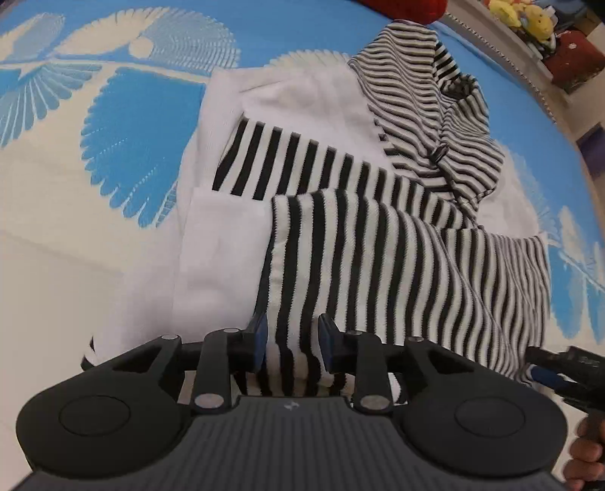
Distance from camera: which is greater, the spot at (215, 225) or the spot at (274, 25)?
spot at (274, 25)

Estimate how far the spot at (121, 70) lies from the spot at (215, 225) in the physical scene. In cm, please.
22.5

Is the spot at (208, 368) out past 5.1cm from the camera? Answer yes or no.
yes

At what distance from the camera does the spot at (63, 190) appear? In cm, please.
15.9

